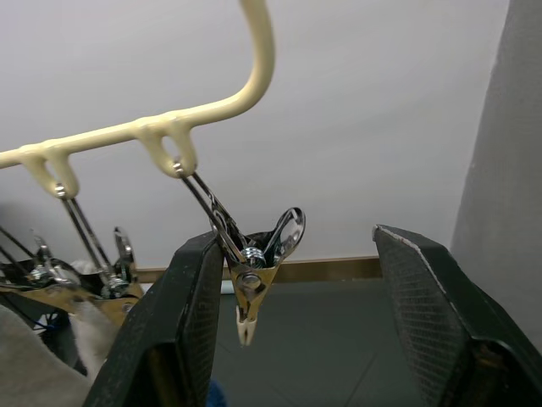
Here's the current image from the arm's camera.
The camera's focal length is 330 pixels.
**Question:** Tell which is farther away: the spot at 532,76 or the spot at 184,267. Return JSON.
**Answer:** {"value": "spot at 532,76"}

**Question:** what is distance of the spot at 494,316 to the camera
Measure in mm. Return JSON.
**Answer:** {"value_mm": 62}

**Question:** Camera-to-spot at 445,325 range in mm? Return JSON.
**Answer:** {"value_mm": 65}

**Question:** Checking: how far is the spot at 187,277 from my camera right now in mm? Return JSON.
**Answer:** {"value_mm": 73}

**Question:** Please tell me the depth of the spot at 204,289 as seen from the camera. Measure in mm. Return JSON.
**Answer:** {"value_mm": 76}

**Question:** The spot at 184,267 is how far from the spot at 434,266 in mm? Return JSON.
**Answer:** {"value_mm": 56}

